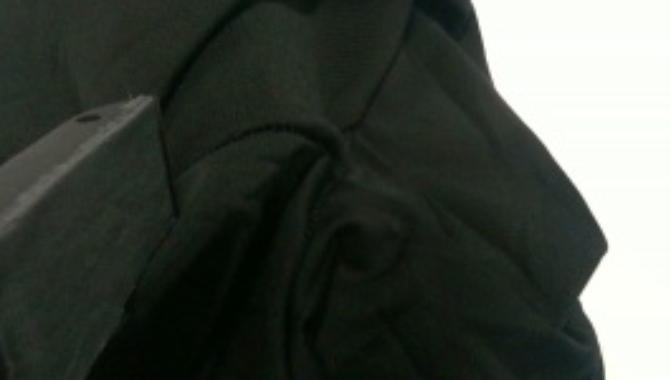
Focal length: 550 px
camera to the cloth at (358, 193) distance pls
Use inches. Estimated at 4.7 inches.
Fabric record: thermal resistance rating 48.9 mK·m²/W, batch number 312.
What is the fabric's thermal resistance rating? The fabric's thermal resistance rating is 48.9 mK·m²/W.
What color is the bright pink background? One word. White
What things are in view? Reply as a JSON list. ["dark cloth", "gripper finger"]
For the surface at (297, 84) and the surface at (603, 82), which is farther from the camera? The surface at (603, 82) is farther.
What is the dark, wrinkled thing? A piece of cloth
